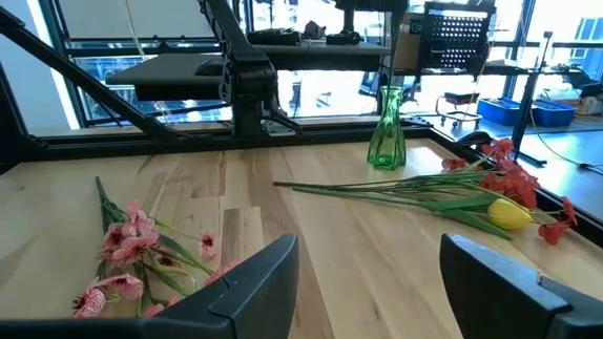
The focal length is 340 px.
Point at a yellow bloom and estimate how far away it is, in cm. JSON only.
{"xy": [510, 216], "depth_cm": 39.2}
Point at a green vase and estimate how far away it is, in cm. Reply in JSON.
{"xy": [386, 156], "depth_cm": 55.8}
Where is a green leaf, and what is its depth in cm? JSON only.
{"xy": [458, 215], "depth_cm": 41.6}
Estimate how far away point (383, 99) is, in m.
0.544
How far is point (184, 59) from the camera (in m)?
1.135
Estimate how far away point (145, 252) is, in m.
0.305
